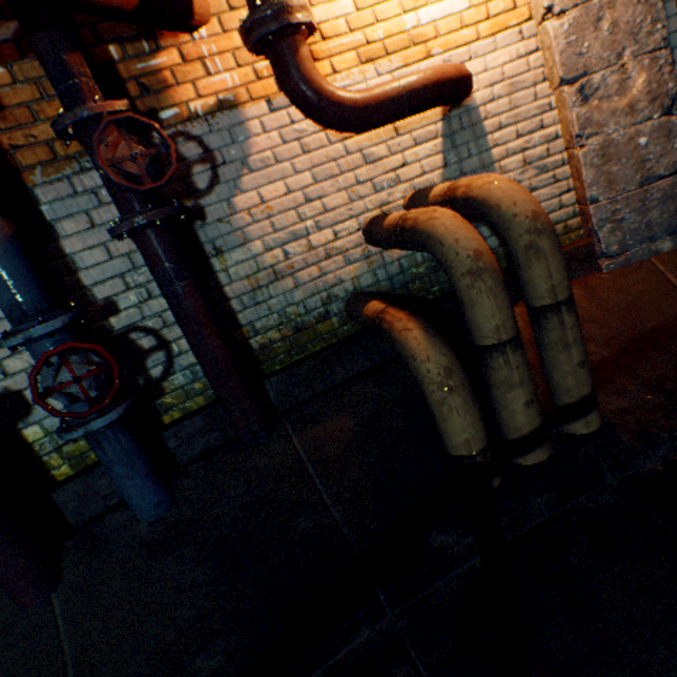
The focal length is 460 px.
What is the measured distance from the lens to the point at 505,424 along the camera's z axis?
2095 mm

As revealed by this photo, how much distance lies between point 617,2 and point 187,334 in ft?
10.3

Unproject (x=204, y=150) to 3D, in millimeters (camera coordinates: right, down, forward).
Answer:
(-757, -1082, 2688)

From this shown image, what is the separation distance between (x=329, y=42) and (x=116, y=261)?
1779mm

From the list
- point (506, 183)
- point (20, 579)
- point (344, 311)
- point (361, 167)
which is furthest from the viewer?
point (344, 311)

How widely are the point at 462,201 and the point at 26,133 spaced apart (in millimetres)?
2210

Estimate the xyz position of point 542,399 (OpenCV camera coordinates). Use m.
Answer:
(1.15, 0.35, 2.48)

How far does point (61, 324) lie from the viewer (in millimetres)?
2222

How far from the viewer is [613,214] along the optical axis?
288 cm

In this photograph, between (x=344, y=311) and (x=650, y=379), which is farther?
(x=344, y=311)

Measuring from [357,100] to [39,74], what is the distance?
5.21 feet

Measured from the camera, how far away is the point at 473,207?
2.12 meters

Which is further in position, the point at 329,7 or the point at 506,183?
the point at 329,7

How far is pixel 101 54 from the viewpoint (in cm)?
248

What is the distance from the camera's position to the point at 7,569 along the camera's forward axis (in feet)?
7.40

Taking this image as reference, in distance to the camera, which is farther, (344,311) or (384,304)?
(344,311)

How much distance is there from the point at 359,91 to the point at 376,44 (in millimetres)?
562

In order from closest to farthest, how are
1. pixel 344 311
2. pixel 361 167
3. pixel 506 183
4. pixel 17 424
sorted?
pixel 506 183 < pixel 17 424 < pixel 361 167 < pixel 344 311

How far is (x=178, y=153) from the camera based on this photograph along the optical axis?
2.66 meters

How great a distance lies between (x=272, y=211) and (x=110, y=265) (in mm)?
954

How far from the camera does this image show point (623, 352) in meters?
2.55

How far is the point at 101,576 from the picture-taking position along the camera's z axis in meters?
2.39

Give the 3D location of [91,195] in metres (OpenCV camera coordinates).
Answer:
(-1.30, -0.76, 2.56)
